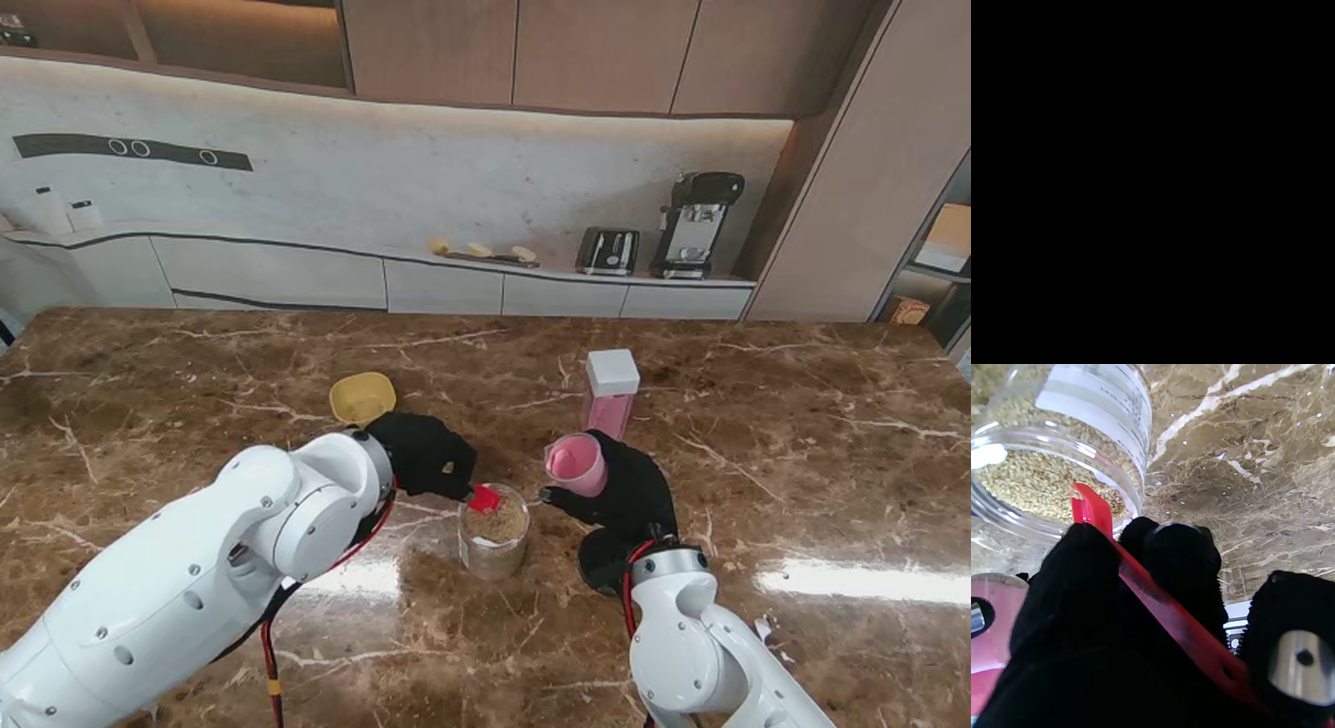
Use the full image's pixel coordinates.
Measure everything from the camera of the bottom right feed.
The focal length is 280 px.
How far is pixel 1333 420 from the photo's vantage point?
18.4 cm

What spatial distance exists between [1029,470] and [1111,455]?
39 millimetres

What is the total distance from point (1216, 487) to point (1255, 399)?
90mm

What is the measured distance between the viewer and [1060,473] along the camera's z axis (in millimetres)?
135

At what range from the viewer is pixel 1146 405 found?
0.174m

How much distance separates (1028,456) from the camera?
0.128 metres

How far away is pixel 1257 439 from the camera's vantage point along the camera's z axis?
0.206 m

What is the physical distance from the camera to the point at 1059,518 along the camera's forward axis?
17.1cm

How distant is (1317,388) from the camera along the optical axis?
165 mm

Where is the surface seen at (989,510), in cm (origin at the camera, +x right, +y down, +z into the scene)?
(-8.2, -1.8, 15.4)

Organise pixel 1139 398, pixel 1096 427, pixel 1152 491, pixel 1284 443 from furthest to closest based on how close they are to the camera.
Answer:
pixel 1152 491
pixel 1284 443
pixel 1139 398
pixel 1096 427

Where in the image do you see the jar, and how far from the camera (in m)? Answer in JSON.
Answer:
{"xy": [1039, 478], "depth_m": 0.140}

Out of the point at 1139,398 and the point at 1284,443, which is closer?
the point at 1139,398

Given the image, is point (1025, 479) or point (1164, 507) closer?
point (1025, 479)

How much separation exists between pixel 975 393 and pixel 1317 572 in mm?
466

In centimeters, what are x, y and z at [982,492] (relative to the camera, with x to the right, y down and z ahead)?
(-8.0, -2.6, 14.3)

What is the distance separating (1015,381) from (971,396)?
0.278ft

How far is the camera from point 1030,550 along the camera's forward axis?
1.280ft
